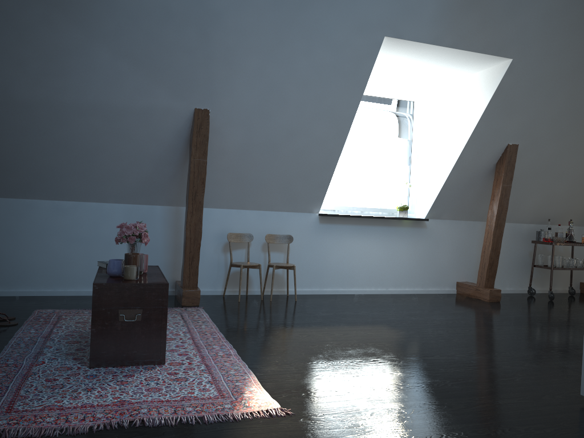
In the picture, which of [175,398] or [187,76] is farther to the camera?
[187,76]

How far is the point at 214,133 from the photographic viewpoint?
16.1 feet

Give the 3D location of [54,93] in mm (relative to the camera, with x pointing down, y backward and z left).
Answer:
(-1065, -4302, 2021)

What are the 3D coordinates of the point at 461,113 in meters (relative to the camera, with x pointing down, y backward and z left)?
(-1.20, -5.78, -1.94)

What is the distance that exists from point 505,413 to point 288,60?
3327mm

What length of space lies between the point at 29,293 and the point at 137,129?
77.5 inches

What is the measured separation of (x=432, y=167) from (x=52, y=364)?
483 centimetres

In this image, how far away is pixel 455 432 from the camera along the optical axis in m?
2.26

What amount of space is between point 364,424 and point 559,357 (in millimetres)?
2076

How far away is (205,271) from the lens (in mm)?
5536

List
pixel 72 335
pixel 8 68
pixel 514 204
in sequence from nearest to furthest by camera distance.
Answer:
pixel 72 335 < pixel 8 68 < pixel 514 204

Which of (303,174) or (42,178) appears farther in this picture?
(303,174)

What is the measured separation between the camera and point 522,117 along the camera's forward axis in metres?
5.60

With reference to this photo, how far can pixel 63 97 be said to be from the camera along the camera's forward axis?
4.34m

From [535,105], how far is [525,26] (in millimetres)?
1016

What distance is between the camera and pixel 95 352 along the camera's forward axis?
290 cm

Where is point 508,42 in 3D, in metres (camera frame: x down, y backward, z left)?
(-1.71, -4.91, -2.10)

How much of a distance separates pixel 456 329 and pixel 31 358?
3.31 meters

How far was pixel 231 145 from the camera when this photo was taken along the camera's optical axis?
5033 millimetres

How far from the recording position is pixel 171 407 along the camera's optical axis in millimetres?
2379

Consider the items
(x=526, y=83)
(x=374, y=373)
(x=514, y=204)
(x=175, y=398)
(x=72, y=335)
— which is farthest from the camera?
(x=514, y=204)

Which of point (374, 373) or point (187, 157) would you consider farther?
point (187, 157)

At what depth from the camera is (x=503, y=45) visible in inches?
194
